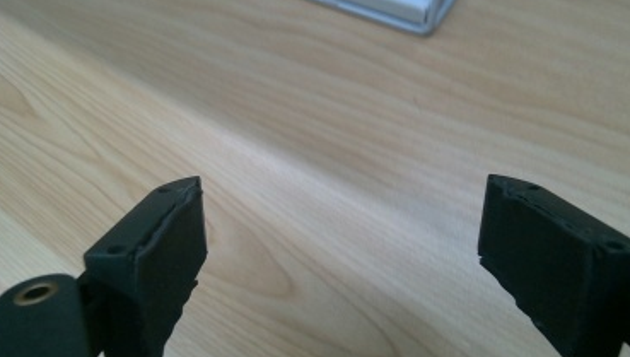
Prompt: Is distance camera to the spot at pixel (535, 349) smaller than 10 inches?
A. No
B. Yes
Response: B.

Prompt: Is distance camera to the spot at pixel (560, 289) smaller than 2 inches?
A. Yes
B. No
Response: B.

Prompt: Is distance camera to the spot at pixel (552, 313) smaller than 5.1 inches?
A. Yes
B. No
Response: A.

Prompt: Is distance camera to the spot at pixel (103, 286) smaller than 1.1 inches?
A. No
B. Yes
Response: A.

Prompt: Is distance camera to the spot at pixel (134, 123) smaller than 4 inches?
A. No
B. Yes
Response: A.

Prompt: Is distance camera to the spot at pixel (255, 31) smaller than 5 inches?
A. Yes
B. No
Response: B.

